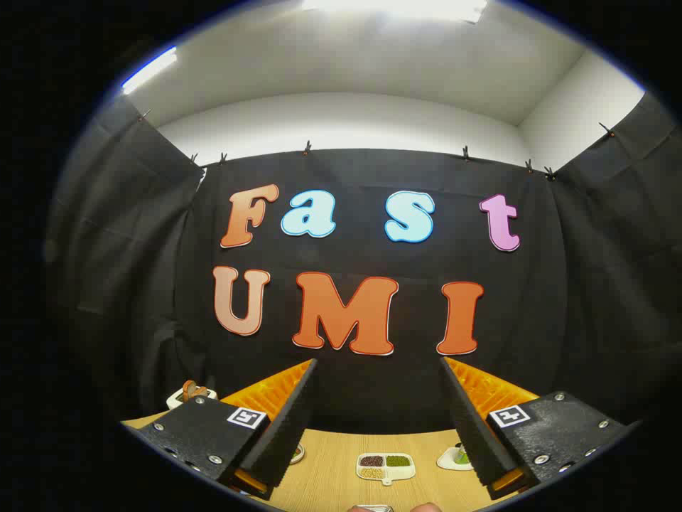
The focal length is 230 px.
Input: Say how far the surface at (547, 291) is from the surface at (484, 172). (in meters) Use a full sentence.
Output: A straight line from the surface at (547, 291) to the surface at (484, 172) would be 0.640 meters long.
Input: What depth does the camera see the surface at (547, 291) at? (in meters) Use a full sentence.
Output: The surface at (547, 291) appears at a camera distance of 0.629 meters.
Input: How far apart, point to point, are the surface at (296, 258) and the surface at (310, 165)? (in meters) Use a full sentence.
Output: The direct distance between the surface at (296, 258) and the surface at (310, 165) works out to 0.475 meters.
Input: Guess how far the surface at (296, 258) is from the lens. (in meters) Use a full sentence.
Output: The photo places the surface at (296, 258) at a depth of 0.842 meters.
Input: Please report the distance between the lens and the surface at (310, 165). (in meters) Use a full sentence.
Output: In camera coordinates, the surface at (310, 165) has a depth of 0.950 meters.
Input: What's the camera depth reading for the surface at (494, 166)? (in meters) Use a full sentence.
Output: The surface at (494, 166) has a depth from the camera of 0.816 meters.
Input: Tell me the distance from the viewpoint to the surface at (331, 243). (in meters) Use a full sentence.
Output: Along the camera's viewing axis, the surface at (331, 243) is 0.831 meters out.
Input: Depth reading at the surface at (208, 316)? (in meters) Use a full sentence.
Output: The camera's distance to the surface at (208, 316) comes out to 0.865 meters.
